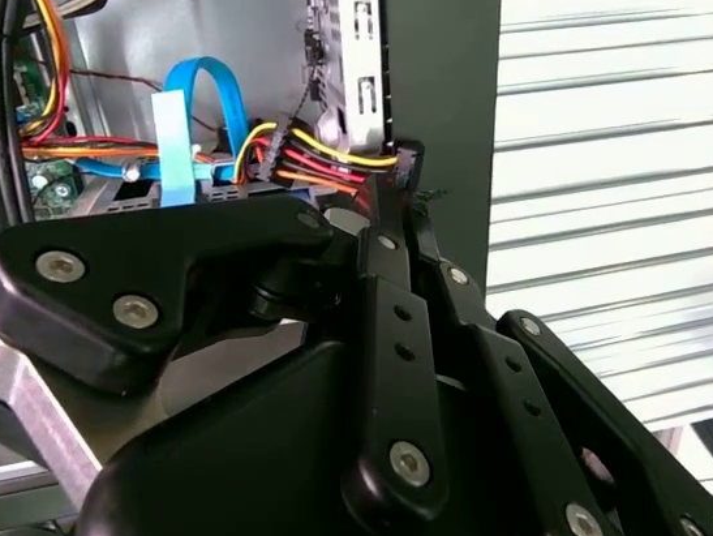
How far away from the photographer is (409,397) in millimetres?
75

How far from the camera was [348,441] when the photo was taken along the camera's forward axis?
69 mm

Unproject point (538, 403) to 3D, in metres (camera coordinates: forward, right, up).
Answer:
(0.087, 0.031, -0.023)

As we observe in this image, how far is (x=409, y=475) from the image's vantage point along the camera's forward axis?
2.52 inches

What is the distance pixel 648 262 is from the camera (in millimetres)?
446

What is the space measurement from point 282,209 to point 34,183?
0.799 feet

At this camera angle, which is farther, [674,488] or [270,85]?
[270,85]

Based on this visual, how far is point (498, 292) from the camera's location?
16.89 inches

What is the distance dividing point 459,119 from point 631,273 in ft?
1.156

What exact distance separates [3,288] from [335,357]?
0.049 meters

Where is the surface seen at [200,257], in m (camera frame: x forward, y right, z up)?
(0.088, -0.027, 0.002)

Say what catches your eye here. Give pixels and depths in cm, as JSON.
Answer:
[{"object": "power plug", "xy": [406, 155], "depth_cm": 15.5}]

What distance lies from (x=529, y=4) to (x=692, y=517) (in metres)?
0.321

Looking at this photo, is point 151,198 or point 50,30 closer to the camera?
point 50,30

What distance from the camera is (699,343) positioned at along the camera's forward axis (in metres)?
0.509

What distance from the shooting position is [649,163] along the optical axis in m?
0.397

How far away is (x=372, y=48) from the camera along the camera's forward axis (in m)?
0.154

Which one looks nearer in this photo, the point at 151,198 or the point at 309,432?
the point at 309,432
